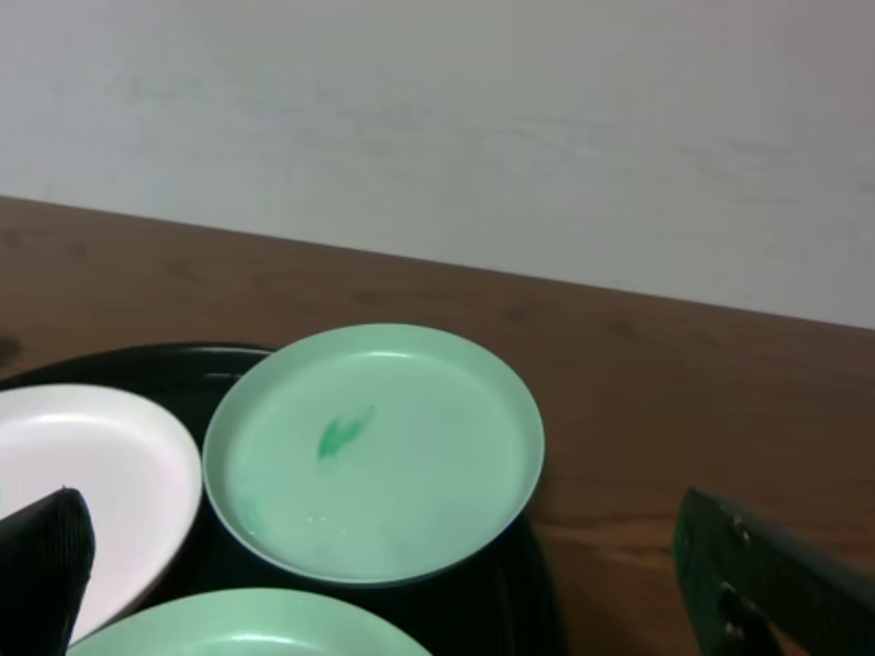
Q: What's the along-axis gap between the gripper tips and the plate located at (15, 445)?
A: 20.2 centimetres
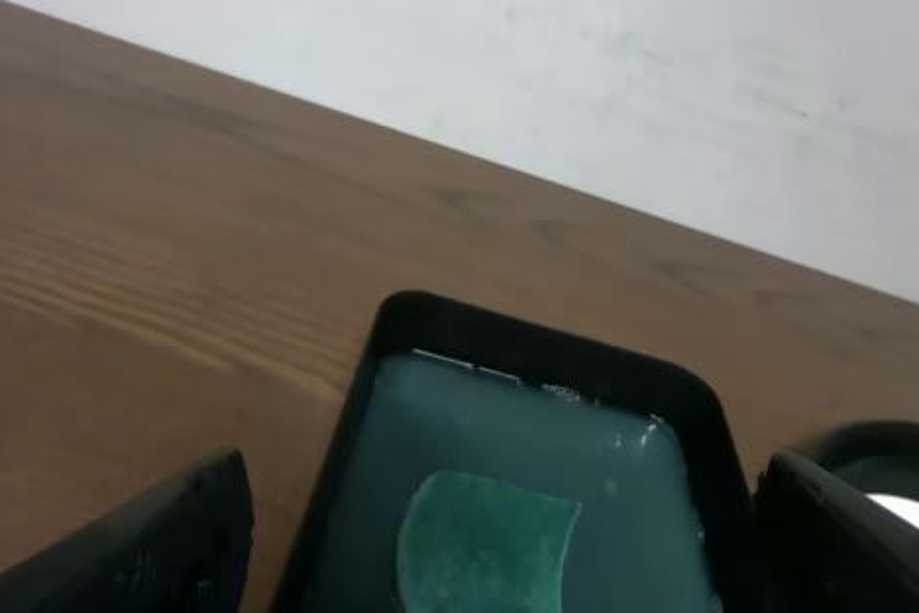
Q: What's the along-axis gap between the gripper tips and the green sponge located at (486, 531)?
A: 10.2 centimetres
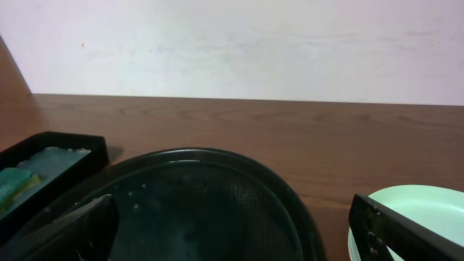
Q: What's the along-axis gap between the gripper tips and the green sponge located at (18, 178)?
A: 23.2 centimetres
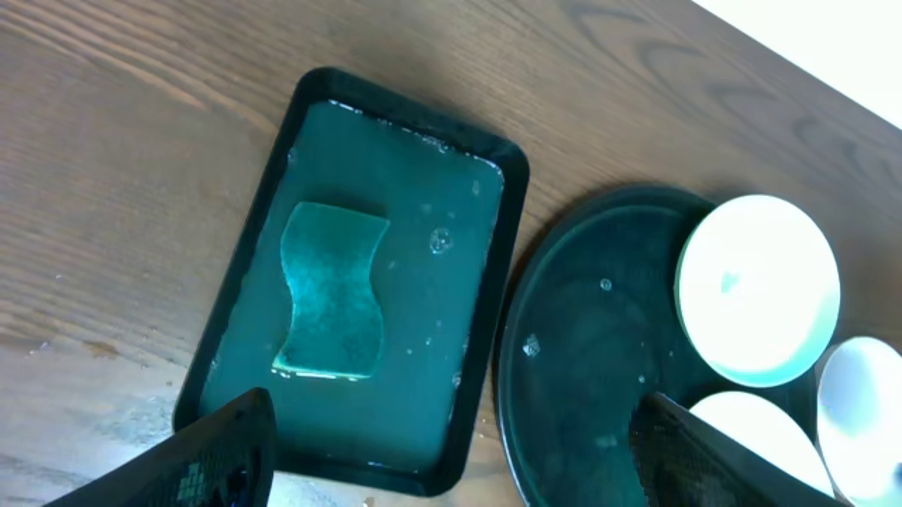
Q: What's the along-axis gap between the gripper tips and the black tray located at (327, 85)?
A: 29.3 centimetres
